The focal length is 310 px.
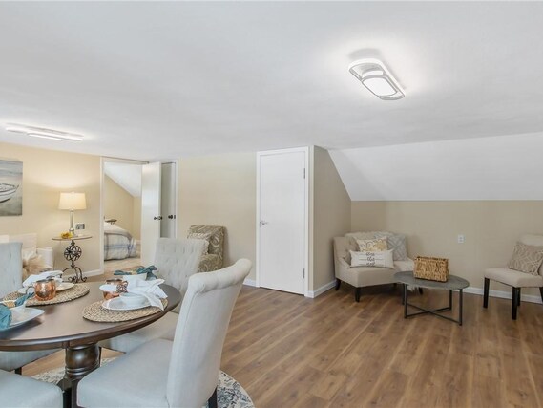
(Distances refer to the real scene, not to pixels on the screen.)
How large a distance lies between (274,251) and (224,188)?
54.7 inches

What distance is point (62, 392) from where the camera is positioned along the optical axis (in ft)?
4.95

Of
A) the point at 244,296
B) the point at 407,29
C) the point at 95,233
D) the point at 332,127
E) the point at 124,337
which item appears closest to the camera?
the point at 407,29

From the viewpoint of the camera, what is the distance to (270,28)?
4.63 ft

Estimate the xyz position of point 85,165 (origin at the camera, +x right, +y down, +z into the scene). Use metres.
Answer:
(-3.12, -0.64, 5.25)

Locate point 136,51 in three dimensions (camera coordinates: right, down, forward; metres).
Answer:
(-0.72, -0.82, 1.67)

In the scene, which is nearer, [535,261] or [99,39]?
[99,39]

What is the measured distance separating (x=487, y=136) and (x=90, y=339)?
13.3 ft

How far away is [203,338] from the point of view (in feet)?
4.67

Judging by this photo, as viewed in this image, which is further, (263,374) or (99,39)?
(263,374)

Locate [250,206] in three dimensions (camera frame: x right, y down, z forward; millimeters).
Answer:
(-323, 45, 4781)

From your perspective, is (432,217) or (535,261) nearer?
(535,261)

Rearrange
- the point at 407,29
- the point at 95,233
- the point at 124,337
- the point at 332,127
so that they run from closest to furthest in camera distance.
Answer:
1. the point at 407,29
2. the point at 124,337
3. the point at 332,127
4. the point at 95,233

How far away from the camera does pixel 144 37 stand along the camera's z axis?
1526 mm

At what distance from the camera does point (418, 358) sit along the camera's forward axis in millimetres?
2507

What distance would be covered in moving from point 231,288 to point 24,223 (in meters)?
4.59

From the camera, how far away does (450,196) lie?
175 inches

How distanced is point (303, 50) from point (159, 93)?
3.98 ft

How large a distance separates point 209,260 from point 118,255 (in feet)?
9.94

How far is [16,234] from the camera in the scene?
4.46 metres

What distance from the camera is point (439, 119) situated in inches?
111

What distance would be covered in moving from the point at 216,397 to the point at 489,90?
2662 millimetres

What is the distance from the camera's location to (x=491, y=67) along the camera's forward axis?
1736 mm
